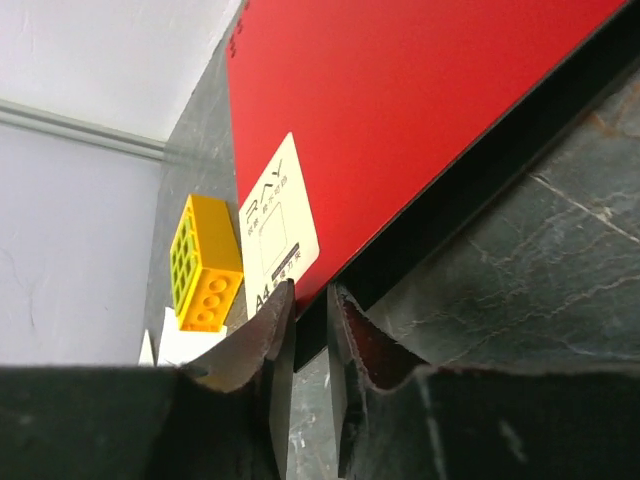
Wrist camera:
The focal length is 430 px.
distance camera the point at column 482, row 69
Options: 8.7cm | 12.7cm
12.7cm
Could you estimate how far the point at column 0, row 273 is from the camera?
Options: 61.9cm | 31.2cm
61.9cm
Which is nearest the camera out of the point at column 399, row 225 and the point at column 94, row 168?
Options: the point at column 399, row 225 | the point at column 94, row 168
the point at column 399, row 225
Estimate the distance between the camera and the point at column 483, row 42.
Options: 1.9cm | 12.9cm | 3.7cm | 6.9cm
12.9cm
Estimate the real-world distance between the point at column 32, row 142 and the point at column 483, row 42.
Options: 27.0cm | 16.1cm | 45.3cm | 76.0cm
76.0cm
